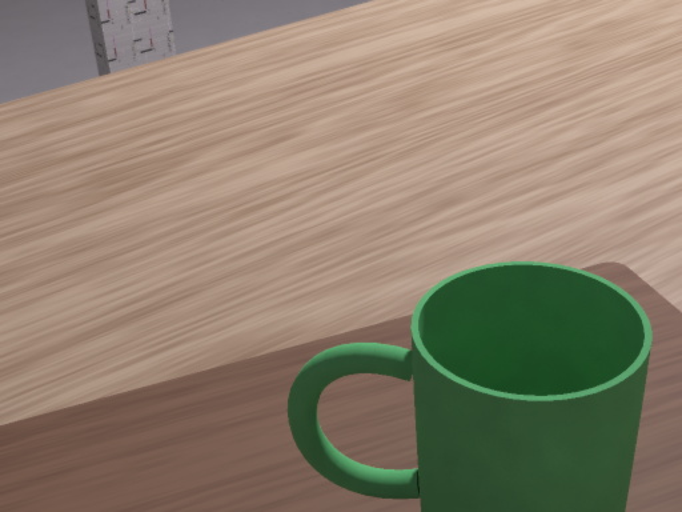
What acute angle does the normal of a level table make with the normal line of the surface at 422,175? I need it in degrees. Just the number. 0
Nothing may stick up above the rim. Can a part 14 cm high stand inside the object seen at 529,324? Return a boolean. false
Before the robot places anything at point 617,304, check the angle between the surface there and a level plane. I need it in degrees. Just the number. 89
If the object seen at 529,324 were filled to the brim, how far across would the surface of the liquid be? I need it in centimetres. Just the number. 7
